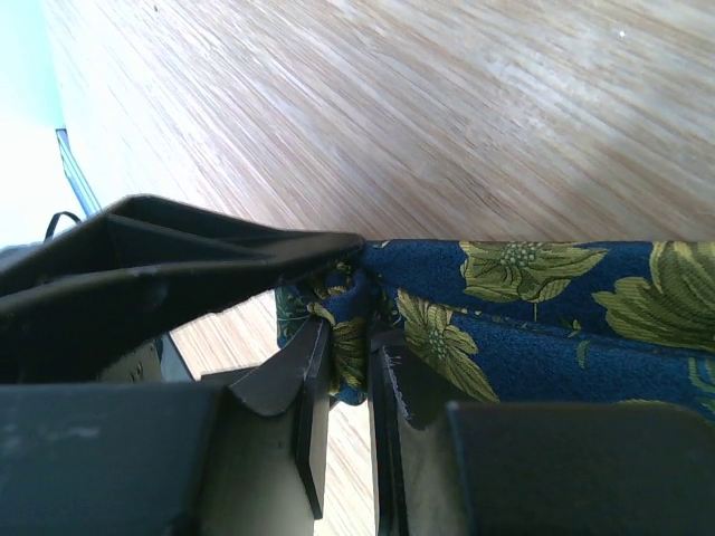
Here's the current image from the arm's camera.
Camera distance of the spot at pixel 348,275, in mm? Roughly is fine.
143
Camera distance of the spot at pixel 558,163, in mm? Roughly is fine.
98
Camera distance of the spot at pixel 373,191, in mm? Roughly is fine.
148
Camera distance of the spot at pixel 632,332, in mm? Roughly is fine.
90
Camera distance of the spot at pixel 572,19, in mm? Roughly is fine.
88
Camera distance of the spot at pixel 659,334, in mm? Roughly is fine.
87
